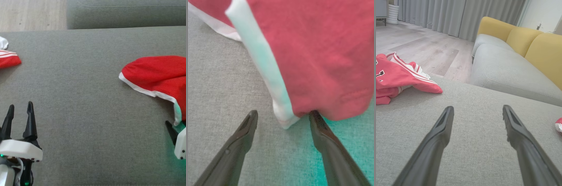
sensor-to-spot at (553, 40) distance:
1.108 metres
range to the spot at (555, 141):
0.273 metres
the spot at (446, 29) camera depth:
3.563 metres
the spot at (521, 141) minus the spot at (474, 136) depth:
-0.168 metres
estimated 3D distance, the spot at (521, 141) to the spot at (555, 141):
0.278 metres
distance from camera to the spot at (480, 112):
0.309 metres
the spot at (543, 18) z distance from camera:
1.979 metres
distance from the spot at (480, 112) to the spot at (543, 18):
2.397 metres
